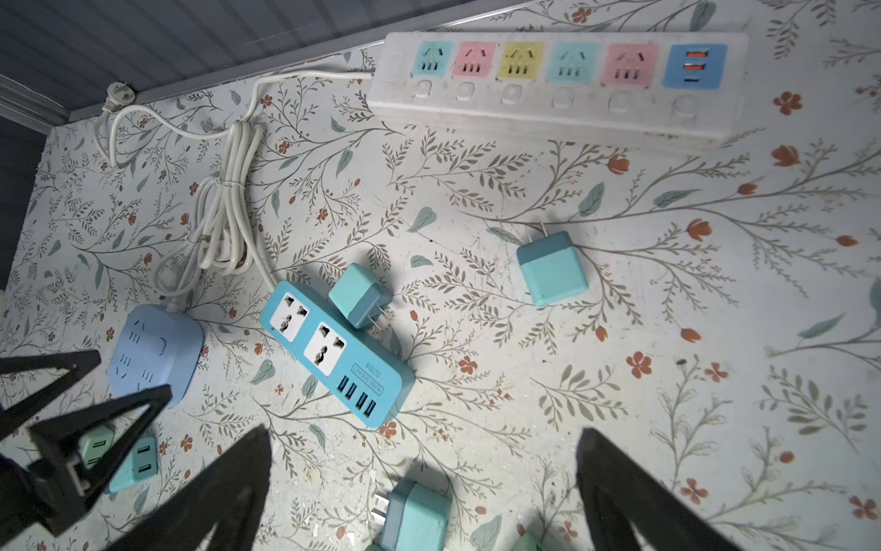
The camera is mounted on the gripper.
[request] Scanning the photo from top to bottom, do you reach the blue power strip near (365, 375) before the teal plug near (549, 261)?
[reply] No.
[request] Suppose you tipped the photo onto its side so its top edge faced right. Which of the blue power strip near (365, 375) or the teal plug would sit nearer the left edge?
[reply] The blue power strip.
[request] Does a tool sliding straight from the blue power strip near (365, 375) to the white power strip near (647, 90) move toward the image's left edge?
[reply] No.
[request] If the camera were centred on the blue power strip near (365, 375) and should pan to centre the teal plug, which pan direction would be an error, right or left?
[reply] Left.
